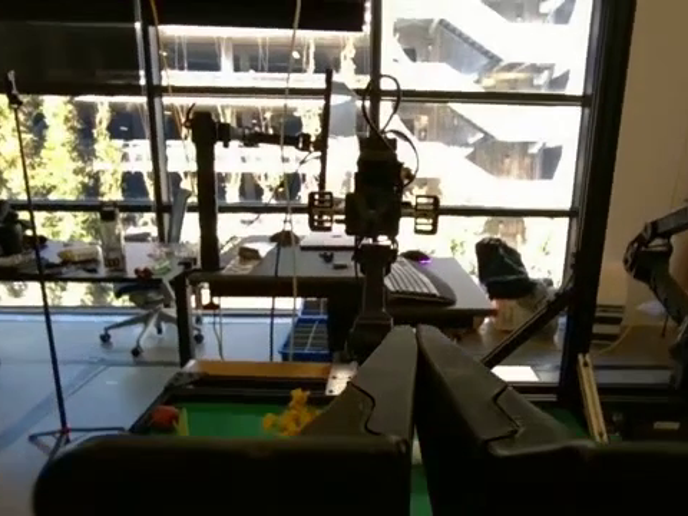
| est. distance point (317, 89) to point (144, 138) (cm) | 125 |
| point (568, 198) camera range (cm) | 337 |
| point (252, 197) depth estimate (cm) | 336 |
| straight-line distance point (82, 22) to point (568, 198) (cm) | 354 |
